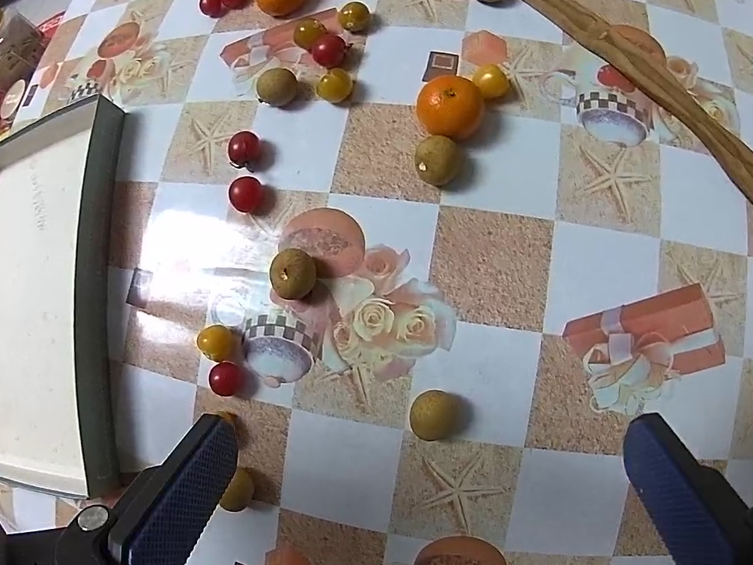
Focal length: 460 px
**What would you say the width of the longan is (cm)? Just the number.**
2.6

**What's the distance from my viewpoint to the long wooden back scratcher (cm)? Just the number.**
26.2

